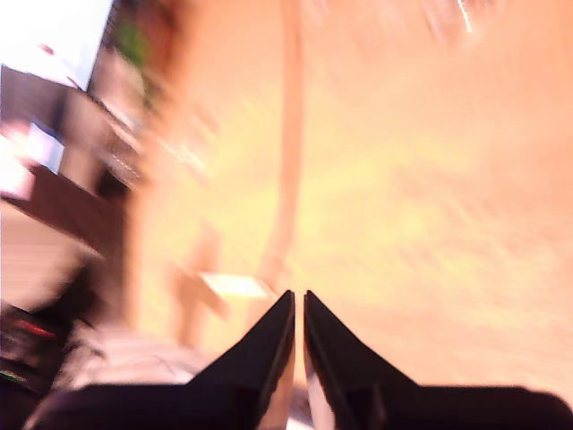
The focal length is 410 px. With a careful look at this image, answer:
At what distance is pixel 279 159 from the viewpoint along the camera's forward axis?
41.3 centimetres

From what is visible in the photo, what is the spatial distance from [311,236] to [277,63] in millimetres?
209

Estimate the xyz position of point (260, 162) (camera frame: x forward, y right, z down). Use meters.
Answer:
(0.446, -0.035, -0.058)

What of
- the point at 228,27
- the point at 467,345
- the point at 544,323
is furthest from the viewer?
the point at 228,27

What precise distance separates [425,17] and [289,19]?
198 mm

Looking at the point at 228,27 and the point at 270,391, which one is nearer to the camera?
the point at 270,391

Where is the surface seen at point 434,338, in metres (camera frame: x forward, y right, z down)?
(0.240, 0.084, 0.072)

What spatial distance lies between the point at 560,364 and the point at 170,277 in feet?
1.814

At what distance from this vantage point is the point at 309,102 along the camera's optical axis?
383mm

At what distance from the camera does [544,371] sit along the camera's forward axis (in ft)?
0.620

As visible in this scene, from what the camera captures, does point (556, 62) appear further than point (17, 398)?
No

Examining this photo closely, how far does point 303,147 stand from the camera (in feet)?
1.247

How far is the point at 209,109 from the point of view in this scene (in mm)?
595

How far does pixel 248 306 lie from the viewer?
42.6cm

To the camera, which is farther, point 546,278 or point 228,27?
point 228,27

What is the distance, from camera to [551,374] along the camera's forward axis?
0.186m

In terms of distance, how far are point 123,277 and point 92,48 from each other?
0.456 m

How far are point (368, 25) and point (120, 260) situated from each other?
28.24 inches

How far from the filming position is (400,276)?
267 millimetres

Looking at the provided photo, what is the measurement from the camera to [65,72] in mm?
786

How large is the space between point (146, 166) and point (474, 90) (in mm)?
699

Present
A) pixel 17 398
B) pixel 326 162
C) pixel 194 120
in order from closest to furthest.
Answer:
pixel 326 162 < pixel 17 398 < pixel 194 120

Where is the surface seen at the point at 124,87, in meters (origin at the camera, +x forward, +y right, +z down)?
(0.805, -0.328, -0.251)
